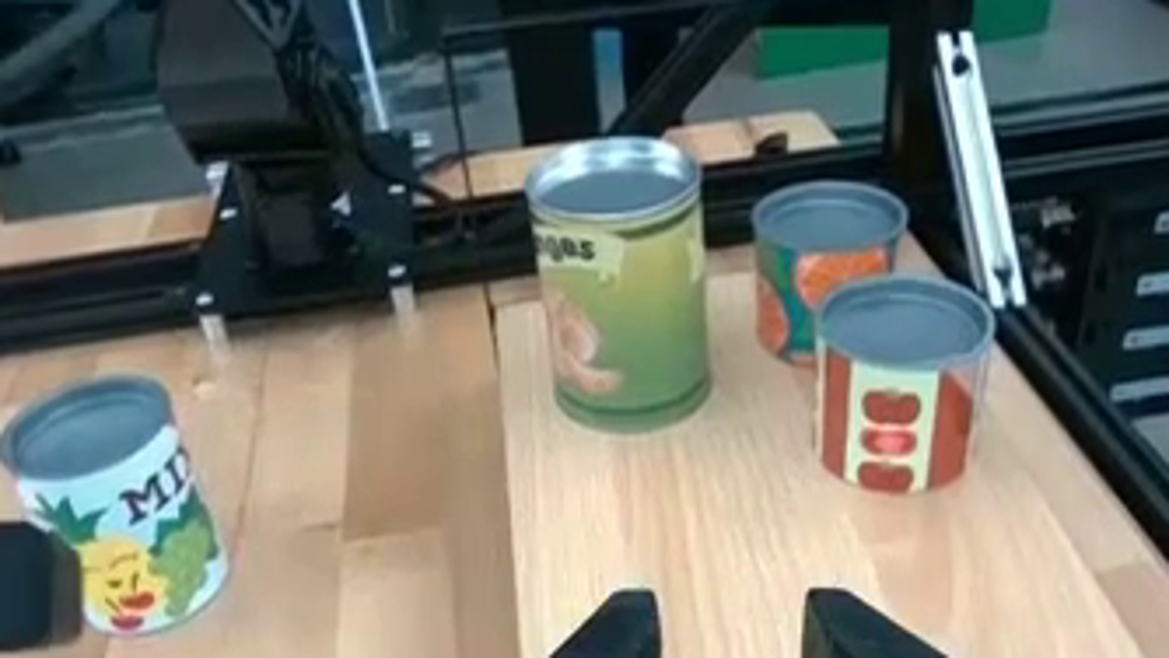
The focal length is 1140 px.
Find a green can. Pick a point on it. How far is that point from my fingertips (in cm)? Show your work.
Where the fingertips would meet: pixel (724, 632), depth ≈ 11.0 cm
Green can: pixel (614, 190), depth ≈ 42.6 cm
Forward = object depth − fingertip depth = 42.6 − 11.0 = 31.6 cm
Right of the fingertips ≈ -1.2 cm
Down from the fingertips ≈ -11.0 cm
Distance = √(forward² + right² + down²) = √(31.6² + (-1.2)² + (-11.0)²) = 33.5 cm
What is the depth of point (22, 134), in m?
3.09
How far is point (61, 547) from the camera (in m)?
0.25
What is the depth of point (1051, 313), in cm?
74.5
